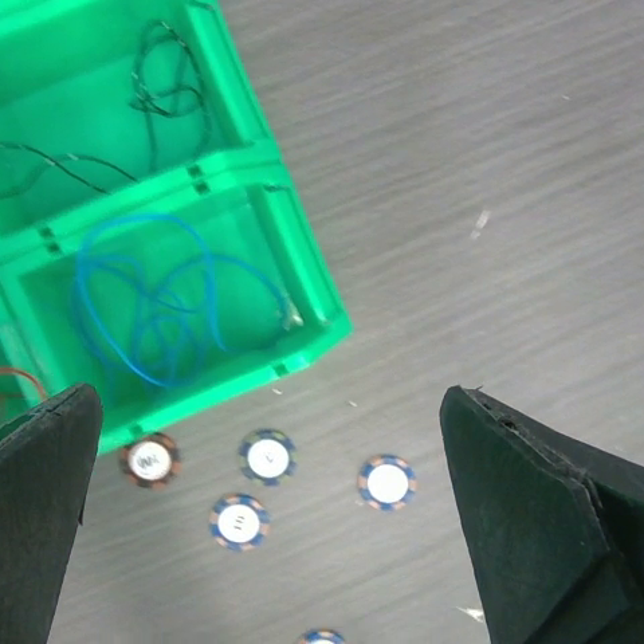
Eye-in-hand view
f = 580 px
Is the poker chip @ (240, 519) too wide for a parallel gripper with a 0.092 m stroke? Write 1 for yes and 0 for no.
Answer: 0
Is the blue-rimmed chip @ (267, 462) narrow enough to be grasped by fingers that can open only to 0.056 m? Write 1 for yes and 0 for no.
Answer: 1
